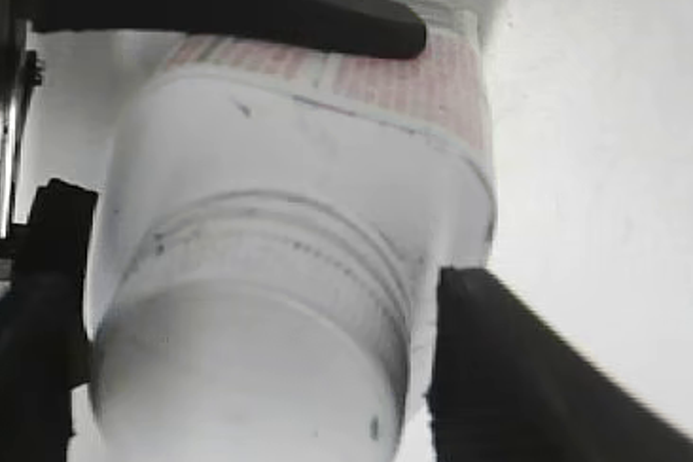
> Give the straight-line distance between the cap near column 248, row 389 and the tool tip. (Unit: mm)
Straight-line range from the fingertips to the cap near column 248, row 389: 17 millimeters.
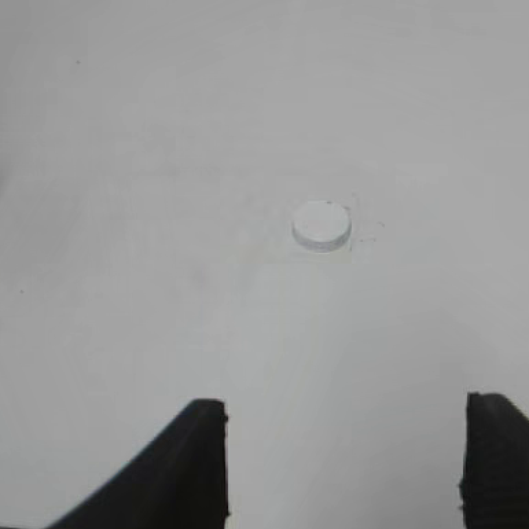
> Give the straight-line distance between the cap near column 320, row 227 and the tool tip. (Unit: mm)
Straight-line range from the fingertips to the cap near column 320, row 227: 336 millimeters.
